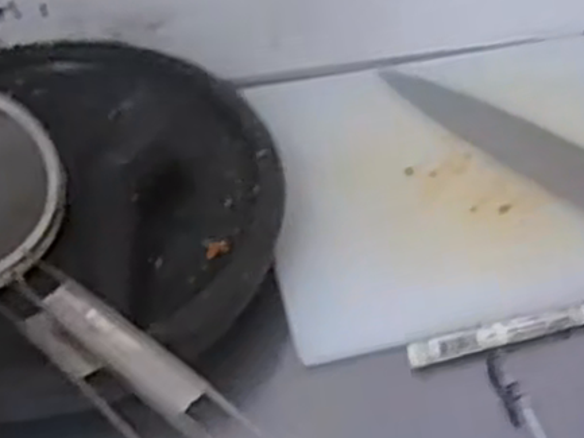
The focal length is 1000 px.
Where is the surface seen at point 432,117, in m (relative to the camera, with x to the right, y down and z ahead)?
(0.104, -0.075, 0.738)

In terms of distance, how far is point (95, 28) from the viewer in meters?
0.751

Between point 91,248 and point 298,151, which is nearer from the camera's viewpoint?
point 91,248

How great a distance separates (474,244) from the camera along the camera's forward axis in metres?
0.660

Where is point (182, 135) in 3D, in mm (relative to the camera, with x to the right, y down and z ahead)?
(-70, -54, 666)

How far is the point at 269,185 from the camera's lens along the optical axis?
25.51 inches

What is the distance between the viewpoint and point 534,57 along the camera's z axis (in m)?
0.796

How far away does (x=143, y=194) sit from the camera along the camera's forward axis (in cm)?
64.0

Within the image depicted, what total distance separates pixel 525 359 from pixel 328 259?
0.144 meters

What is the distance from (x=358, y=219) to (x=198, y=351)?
0.150 metres

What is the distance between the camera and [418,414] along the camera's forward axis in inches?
23.43

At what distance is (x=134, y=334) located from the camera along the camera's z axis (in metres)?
0.548

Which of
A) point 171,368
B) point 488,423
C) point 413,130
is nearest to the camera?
point 171,368

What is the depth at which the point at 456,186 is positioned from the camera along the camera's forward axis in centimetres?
68.8

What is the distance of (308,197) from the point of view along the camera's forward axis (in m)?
0.687

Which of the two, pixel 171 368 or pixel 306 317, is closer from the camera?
pixel 171 368

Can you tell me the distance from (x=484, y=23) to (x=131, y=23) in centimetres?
27.0

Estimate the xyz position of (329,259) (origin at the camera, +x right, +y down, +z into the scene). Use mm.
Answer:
(25, 27, 655)

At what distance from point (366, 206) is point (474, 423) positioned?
0.171 m

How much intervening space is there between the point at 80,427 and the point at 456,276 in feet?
0.824

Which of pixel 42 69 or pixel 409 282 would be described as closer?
pixel 409 282

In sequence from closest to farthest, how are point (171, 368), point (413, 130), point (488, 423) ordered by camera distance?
point (171, 368) → point (488, 423) → point (413, 130)

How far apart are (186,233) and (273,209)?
56 mm
